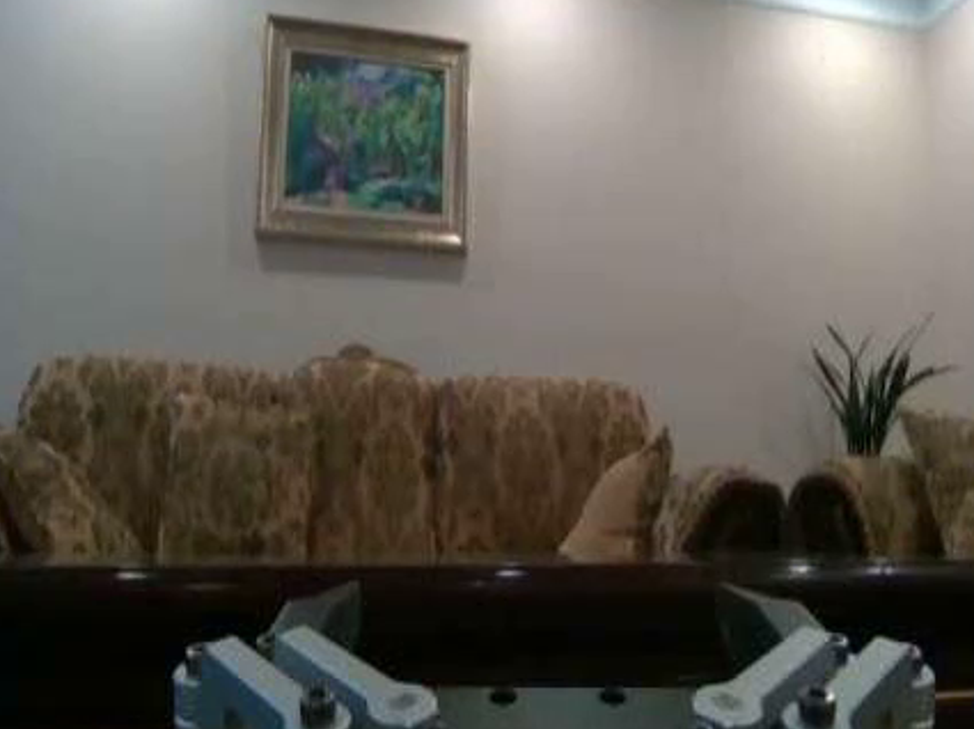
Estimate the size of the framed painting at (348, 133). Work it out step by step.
Actual span ≈ 76.4 cm
Edge pixels: (264, 128), (465, 140)
Apparent span = √((465 - 264)² + (140 - 128)²) = 201 px
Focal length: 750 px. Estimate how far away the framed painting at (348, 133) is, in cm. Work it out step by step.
Distance from the camera = focal length × actual span / apparent span = 750 × 76.4 / 201 = 285.1 cm
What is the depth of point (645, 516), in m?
2.097
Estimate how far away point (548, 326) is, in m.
2.924
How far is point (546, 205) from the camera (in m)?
2.995
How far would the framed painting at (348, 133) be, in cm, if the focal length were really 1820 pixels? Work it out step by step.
Distance from the camera = focal length × actual span / apparent span = 1820 × 76.4 / 201 = 691.8 cm
